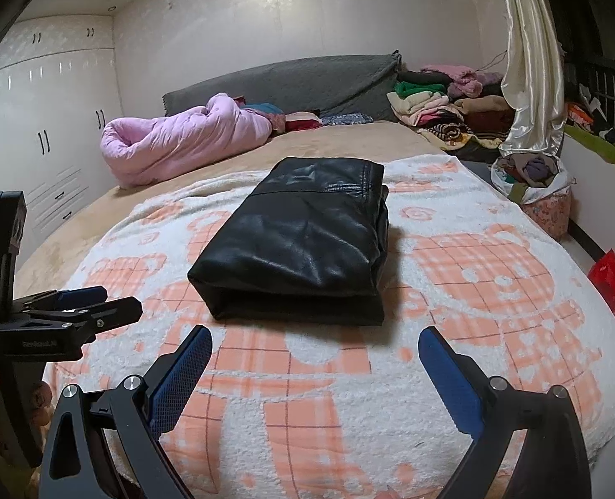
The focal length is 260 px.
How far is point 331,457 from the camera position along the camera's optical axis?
0.151 meters

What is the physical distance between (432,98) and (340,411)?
178.7 cm

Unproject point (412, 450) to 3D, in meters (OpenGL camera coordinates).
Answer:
(0.082, -0.160, -0.143)

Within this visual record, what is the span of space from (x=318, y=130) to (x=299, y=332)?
1553 millimetres

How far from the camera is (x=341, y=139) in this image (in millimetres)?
1175

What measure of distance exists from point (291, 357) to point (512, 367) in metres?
0.230

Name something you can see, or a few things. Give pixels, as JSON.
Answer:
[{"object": "shiny cream curtain", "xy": [530, 76]}]

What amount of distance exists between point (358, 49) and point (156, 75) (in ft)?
6.727

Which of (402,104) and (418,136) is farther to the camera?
(402,104)

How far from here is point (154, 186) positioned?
101.7 centimetres

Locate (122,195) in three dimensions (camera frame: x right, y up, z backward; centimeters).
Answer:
(-96.8, 29.1, -105.9)

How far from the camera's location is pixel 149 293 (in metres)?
0.345

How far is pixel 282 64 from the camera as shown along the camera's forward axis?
5.883ft

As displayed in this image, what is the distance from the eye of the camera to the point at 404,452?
0.144 m

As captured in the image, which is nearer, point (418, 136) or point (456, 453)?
point (456, 453)

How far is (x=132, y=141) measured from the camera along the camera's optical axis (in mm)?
1047

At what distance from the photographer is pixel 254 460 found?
15.2 centimetres

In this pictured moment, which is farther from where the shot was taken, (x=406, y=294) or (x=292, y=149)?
(x=292, y=149)
